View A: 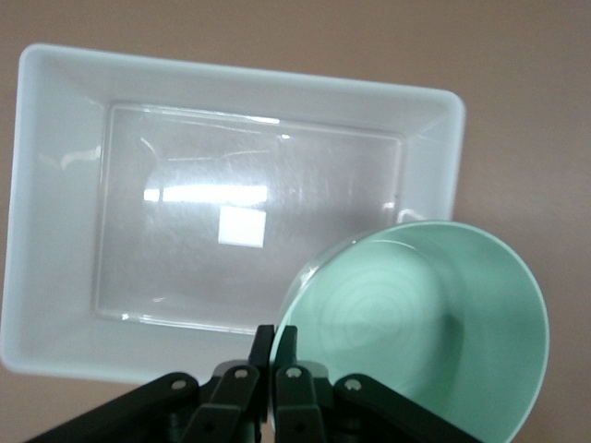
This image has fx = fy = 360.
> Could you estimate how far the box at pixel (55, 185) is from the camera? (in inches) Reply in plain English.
11.5 inches, roughly.
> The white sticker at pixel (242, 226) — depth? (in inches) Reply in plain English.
Approximately 14.1 inches.
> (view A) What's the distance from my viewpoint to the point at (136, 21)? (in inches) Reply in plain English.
13.6 inches.
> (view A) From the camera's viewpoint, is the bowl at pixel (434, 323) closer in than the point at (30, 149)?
yes
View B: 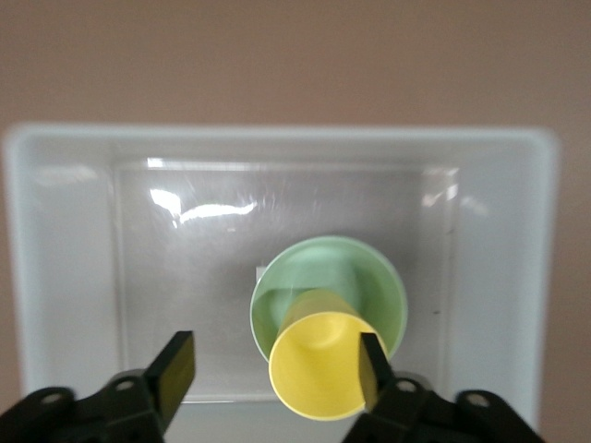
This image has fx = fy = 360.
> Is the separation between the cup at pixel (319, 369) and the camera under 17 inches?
yes
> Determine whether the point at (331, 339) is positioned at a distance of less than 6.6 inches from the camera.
no
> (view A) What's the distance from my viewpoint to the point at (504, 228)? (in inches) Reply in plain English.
It's about 14.3 inches away.
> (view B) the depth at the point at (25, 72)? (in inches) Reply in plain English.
11.6 inches or so.
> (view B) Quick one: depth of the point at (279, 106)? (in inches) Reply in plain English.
It's roughly 12.0 inches from the lens.
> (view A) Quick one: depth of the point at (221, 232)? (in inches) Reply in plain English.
14.1 inches, roughly.
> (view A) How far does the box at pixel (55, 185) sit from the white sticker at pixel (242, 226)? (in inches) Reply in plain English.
Best guess: 6.4 inches.
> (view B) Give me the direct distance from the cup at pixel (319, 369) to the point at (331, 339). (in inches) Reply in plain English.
1.5 inches or so.
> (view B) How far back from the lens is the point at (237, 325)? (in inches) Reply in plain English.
The camera is 12.7 inches from the point at (237, 325).
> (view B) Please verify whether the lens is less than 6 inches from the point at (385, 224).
no
